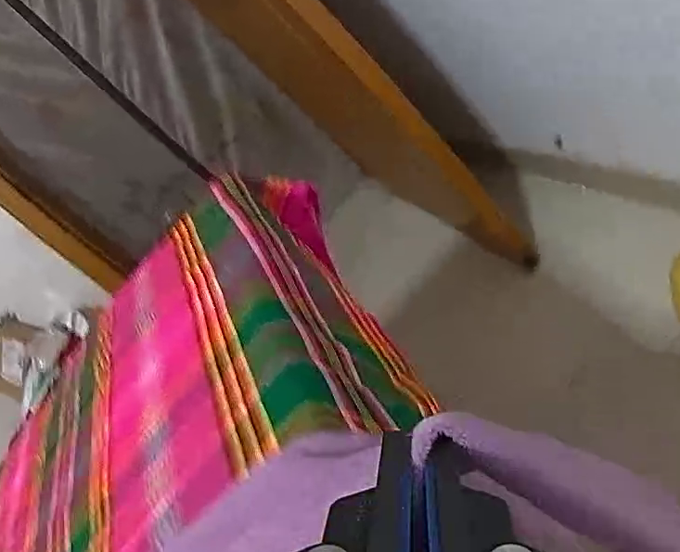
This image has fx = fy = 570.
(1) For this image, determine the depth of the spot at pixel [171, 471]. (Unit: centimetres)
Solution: ~28.3 cm
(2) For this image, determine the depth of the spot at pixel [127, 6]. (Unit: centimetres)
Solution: ~166.4 cm
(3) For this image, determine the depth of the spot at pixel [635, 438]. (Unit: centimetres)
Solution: ~79.1 cm
